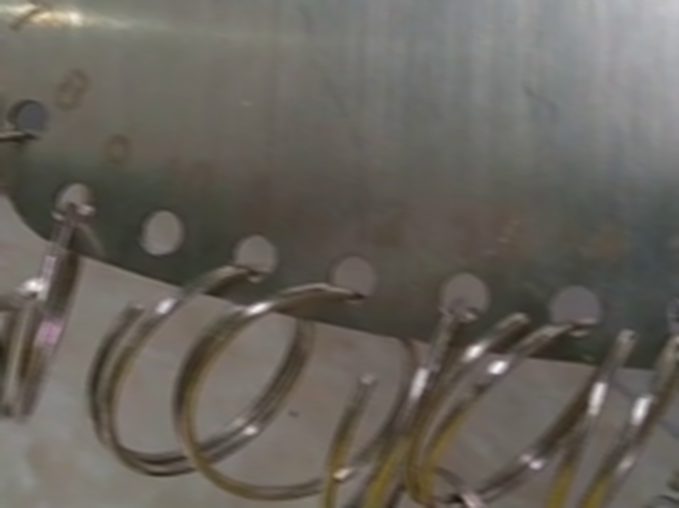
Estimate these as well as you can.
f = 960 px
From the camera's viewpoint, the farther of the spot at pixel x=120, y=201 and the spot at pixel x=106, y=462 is the spot at pixel x=106, y=462.
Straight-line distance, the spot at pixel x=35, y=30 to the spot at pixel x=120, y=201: 0.019 meters.
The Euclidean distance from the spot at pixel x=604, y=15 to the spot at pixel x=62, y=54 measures 0.052 meters.
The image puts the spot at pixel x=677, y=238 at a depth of 0.083 meters.
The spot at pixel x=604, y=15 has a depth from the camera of 0.084 meters.
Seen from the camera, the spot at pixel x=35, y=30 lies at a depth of 0.094 meters.
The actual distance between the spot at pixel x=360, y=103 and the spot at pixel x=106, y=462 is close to 0.378 meters.
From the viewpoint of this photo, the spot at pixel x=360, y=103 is 0.089 meters away.
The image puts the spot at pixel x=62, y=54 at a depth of 0.094 meters.
